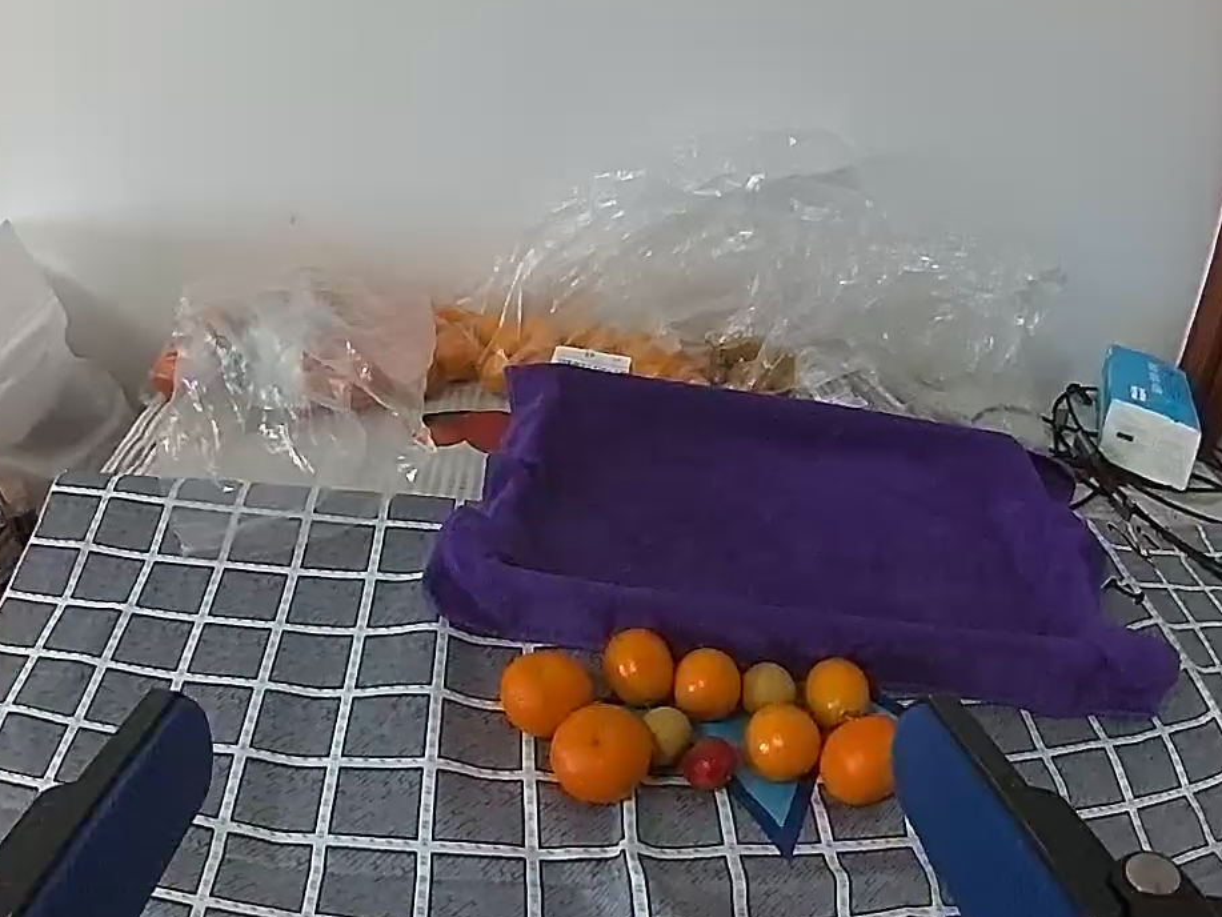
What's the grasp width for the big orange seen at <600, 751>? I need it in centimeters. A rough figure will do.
Around 4 cm.
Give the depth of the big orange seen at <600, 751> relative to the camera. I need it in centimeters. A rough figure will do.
Around 31 cm.
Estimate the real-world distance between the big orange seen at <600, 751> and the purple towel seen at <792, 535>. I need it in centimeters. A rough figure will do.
Around 21 cm.
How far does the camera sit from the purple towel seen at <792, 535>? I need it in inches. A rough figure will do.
Around 18 in.
